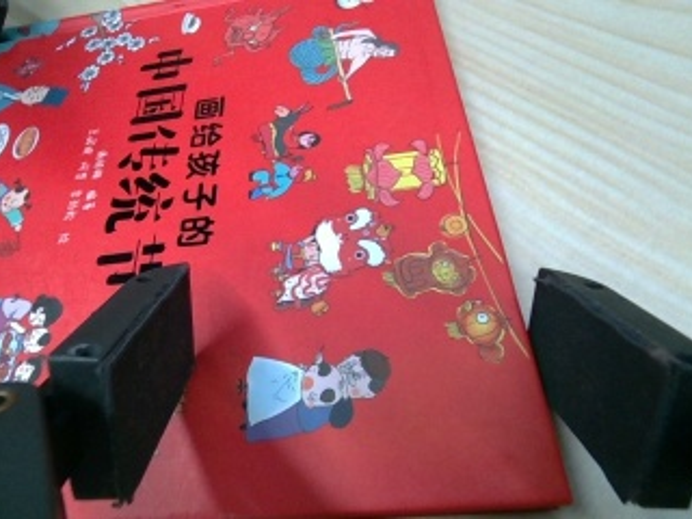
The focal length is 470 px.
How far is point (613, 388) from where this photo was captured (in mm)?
72

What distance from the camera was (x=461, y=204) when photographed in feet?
0.341

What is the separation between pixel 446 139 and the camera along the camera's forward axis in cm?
11.5

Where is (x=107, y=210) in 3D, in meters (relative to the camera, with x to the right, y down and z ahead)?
(-0.060, -0.012, 0.114)

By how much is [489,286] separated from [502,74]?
0.286 ft

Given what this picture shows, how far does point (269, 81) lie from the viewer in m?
0.139

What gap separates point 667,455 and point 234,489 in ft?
0.212

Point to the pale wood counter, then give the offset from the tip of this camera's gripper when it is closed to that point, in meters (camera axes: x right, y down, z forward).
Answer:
(634, 141), offset (0.078, -0.039, 0.020)

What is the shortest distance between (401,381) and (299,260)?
32mm

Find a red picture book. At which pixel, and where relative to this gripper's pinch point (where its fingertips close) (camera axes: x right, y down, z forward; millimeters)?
[180, 193], offset (-42, -23, 1)

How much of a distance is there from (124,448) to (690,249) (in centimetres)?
12.7

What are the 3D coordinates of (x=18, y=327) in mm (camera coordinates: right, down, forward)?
(-71, 15, 96)

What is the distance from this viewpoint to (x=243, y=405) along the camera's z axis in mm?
86

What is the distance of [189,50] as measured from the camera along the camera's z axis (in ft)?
0.515

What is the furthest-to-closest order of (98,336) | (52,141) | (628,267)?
(52,141) → (628,267) → (98,336)

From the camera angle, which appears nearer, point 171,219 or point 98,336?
point 98,336

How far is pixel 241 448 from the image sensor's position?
0.082 meters

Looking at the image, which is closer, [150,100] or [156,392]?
[156,392]

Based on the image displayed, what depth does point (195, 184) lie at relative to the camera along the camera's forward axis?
0.116 meters
